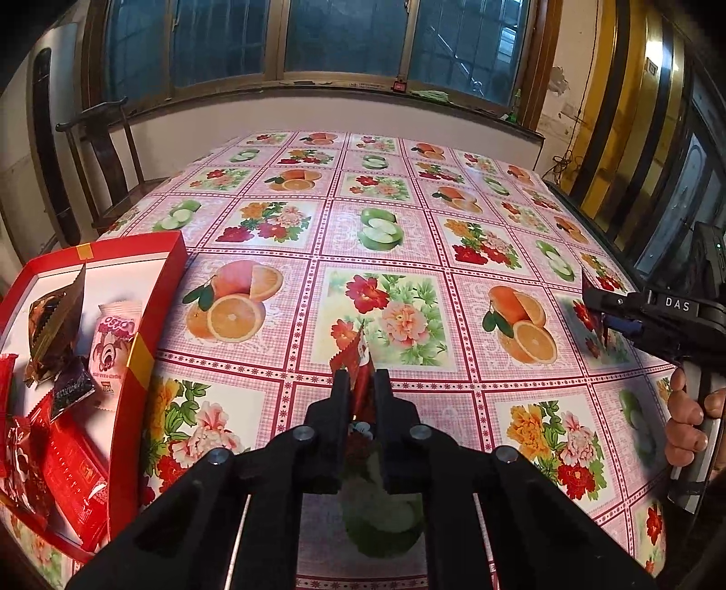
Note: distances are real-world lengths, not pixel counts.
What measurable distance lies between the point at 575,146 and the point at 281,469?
5.851 ft

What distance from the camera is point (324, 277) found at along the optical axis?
0.759ft

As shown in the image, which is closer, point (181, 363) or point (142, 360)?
point (142, 360)

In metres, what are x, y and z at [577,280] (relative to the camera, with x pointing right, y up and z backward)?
(0.285, 0.033, -0.286)

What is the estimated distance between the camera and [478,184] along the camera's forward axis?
46.2cm

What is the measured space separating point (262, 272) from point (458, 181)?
0.399m

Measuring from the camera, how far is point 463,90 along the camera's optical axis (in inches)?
41.97

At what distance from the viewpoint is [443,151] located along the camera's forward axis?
0.568m

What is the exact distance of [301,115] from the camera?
1.056m

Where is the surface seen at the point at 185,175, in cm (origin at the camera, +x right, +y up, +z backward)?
(-29.5, 21.7, -36.2)

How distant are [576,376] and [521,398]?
0.074 m

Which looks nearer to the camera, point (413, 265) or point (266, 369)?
point (266, 369)

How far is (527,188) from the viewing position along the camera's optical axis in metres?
0.515

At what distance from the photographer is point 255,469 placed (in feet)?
0.205

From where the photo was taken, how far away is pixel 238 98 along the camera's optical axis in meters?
0.966

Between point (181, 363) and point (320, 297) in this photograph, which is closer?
point (181, 363)

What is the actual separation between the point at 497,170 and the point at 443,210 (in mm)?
356

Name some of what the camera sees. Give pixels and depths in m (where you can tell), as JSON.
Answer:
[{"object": "small red packet", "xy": [356, 358]}, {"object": "wide window", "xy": [317, 41]}, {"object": "dark wooden chair", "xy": [105, 150]}, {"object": "small dark packet", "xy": [70, 390]}, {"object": "table", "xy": [408, 253], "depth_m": 0.266}, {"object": "shallow red box", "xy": [154, 310], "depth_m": 0.153}]
